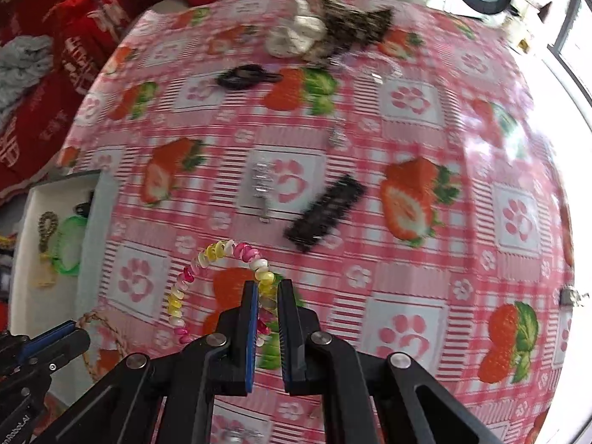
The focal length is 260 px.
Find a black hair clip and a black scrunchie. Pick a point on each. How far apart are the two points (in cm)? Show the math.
Black hair clip: pixel (325, 214), depth ≈ 21.1 cm
Black scrunchie: pixel (245, 77), depth ≈ 28.1 cm
Gap in the image plane ≈ 18.6 cm
Depth gap = 28.1 - 21.1 = 7.0 cm
Straight-line distance = sqrt(gap in the image plane^2 + depth gap^2) = sqrt(18.6^2 + 7.0^2) = 19.9 cm
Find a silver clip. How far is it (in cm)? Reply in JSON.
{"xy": [262, 185], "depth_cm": 24.0}
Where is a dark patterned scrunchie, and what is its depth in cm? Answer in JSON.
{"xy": [350, 24], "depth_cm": 24.8}
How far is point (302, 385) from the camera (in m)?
0.066
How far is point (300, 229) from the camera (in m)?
0.212
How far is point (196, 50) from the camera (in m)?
0.345
